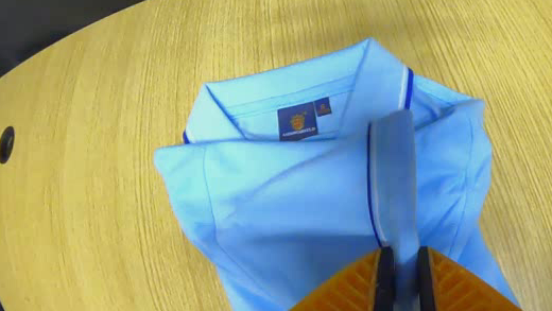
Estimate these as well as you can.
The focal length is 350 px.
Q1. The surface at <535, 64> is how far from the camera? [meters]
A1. Somewhere near 0.205 meters.

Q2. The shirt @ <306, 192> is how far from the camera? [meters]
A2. Somewhere near 0.202 meters.

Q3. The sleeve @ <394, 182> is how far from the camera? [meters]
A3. Somewhere near 0.162 meters.

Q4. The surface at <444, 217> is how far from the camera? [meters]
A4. Somewhere near 0.176 meters.

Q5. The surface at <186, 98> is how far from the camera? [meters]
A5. Somewhere near 0.304 meters.

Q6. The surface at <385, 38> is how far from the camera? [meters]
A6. Somewhere near 0.255 meters.

